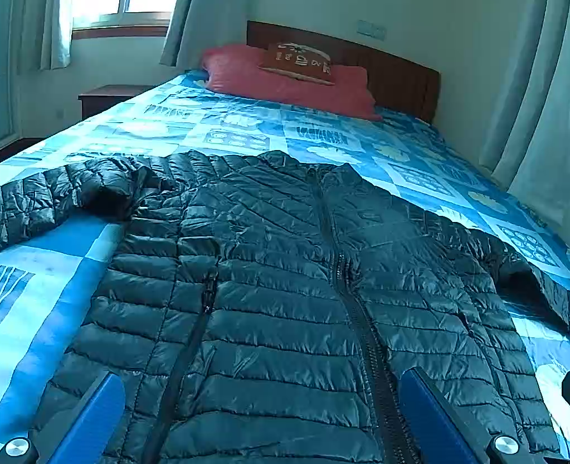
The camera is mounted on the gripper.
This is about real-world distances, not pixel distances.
**Question:** For the log: distance between the point at (166, 213) and the point at (488, 161)?
**Answer:** 1186 mm

**Question:** Can you tell how far the point at (292, 436) is from the camera?
**Answer:** 195 mm

**Question:** What depth would a depth sensor at the camera report for the point at (200, 110)?
**Answer:** 1042 mm

**Question:** Can you tell me whether the point at (476, 46) or the point at (166, 213) is closer to the camera?
**Answer:** the point at (166, 213)

**Question:** what is distance between the point at (428, 157) and the point at (200, 110)
**Answer:** 814 mm

**Question:** From the viewpoint of this shot, is the point at (488, 161) under 700 mm away? Write 1 for yes and 0 for no.
**Answer:** 0

**Question:** distance camera the point at (243, 187)
**Answer:** 514 mm

